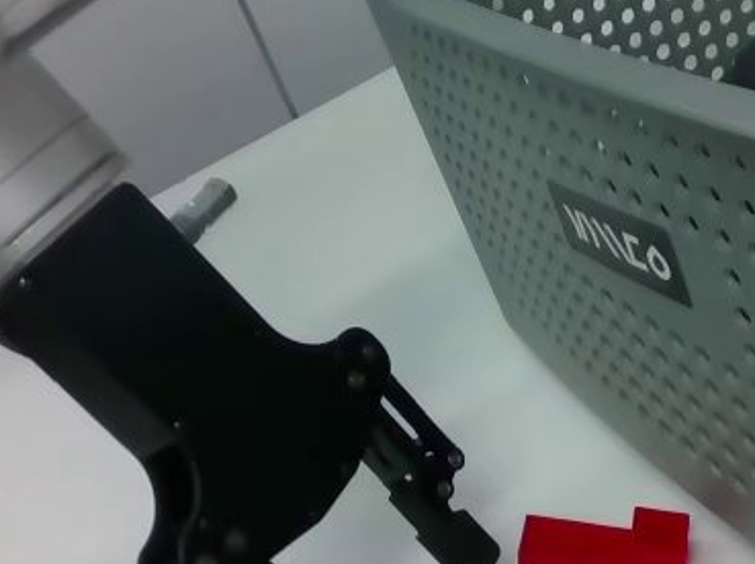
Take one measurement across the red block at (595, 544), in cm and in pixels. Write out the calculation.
Physical size ≈ 4.7 cm
Opposite edges: (520, 544), (686, 544)
Size in pixels = 686 - 520 = 166 px
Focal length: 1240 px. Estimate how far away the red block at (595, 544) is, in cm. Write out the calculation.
Distance = focal length × physical size / size in pixels = 1240 × 4.7 / 166 = 35.1 cm
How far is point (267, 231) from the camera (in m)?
0.612
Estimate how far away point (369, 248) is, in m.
0.562
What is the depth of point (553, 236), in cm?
33.9
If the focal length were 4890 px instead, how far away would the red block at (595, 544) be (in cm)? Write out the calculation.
Distance = focal length × physical size / size in pixels = 4890 × 4.7 / 166 = 138.5 cm
